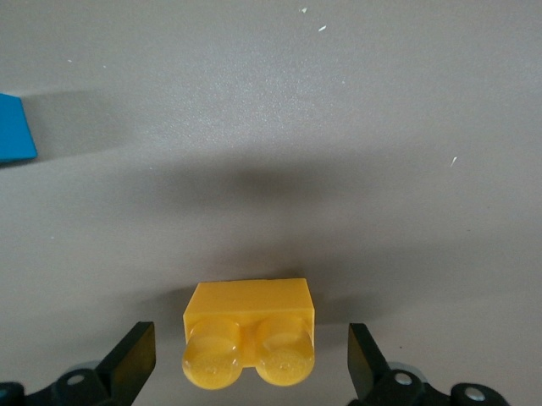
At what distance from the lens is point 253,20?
0.166 meters

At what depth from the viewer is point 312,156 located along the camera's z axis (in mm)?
180

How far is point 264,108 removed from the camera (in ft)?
0.571

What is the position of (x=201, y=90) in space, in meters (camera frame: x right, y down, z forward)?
(-0.037, -0.061, 0.171)

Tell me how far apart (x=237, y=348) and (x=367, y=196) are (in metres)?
0.105

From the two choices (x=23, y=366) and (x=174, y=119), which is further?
(x=23, y=366)

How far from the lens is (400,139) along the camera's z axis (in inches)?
7.09

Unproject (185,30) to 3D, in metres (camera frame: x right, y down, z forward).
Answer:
(-0.045, -0.090, 0.165)

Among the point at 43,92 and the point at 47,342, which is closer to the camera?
the point at 43,92

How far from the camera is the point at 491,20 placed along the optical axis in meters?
0.171

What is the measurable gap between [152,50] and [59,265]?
0.129m

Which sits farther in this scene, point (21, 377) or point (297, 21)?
point (21, 377)

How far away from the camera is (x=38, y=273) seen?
0.607ft

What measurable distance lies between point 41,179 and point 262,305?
13.6cm

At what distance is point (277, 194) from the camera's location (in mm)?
183

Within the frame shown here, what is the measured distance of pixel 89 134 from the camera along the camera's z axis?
0.566ft

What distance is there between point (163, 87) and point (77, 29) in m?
0.050
